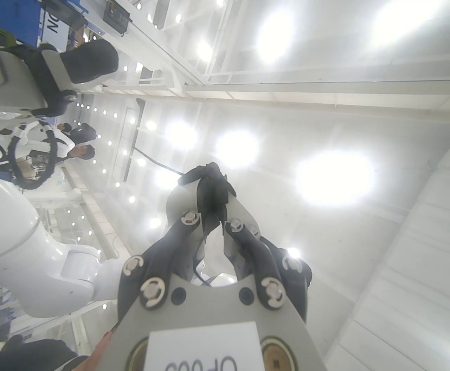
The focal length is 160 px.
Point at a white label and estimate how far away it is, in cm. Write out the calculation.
Location: (201, 345)
Endpoints: (147, 346), (260, 346)
Span in pixels = 260 - 147 = 113 px
True span ≈ 3.4 cm
Depth = focal length · true span / span in pixels = 160 · 3.4 / 113 = 4.8 cm
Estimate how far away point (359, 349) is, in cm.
424.8
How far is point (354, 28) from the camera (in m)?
3.38
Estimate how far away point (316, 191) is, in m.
4.59
